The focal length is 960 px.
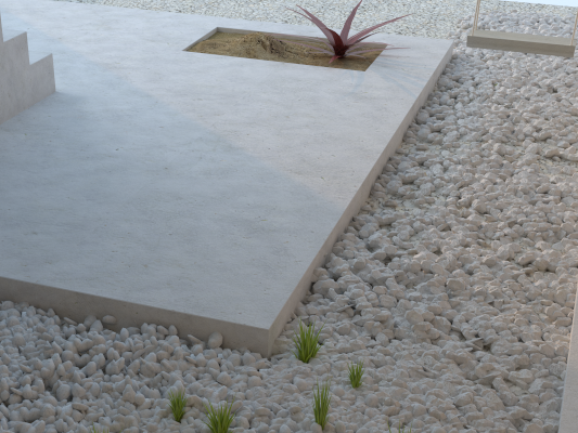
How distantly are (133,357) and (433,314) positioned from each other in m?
0.93

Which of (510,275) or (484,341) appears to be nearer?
(484,341)

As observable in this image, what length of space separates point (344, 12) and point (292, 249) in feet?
12.4

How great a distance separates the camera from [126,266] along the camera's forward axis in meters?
3.08

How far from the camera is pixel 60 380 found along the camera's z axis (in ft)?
8.57

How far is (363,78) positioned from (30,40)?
190 cm

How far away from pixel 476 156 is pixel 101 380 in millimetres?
2233

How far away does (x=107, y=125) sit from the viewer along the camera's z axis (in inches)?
168

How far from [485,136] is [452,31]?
71.0 inches

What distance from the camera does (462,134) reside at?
4.59m

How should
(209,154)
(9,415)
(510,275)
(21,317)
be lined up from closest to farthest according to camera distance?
(9,415) < (21,317) < (510,275) < (209,154)

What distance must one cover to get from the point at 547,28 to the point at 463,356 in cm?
401

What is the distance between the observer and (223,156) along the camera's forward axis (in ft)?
13.1

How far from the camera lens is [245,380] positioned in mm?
2646

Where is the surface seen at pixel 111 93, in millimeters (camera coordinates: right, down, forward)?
(-853, -584, 4668)

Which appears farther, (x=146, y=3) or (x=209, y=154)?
(x=146, y=3)

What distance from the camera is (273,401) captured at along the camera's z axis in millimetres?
2572

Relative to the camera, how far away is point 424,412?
100 inches

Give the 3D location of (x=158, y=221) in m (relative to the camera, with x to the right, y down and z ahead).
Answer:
(-0.46, 0.02, 3.40)

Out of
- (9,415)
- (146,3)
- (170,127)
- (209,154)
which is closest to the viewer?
(9,415)

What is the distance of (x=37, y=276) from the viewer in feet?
9.82

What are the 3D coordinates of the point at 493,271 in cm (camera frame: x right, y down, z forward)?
(70, 19, 335)

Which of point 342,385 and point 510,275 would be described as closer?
point 342,385
